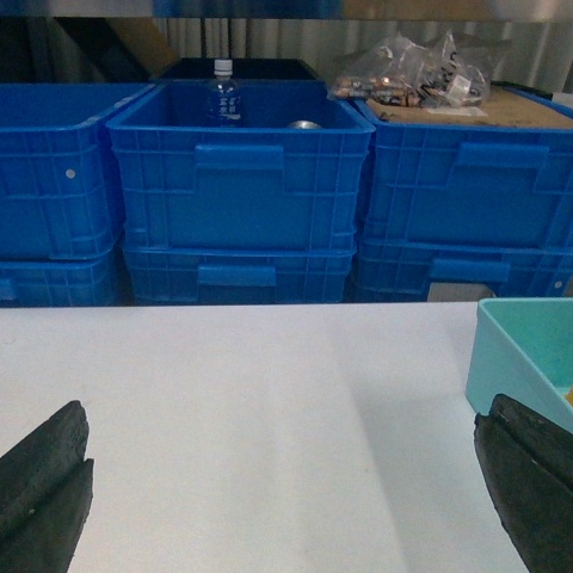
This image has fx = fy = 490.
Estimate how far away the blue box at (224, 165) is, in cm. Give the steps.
Physical span ≈ 29.0 cm
Edges: (119, 165), (361, 165)
Span in pixels = 361 − 119 = 242 px
Distance from the camera = focal length × physical span ÷ span in pixels = 490 × 29.0 ÷ 242 = 58.7 cm
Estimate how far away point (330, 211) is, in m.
0.612
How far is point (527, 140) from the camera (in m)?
0.587
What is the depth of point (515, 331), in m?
0.445
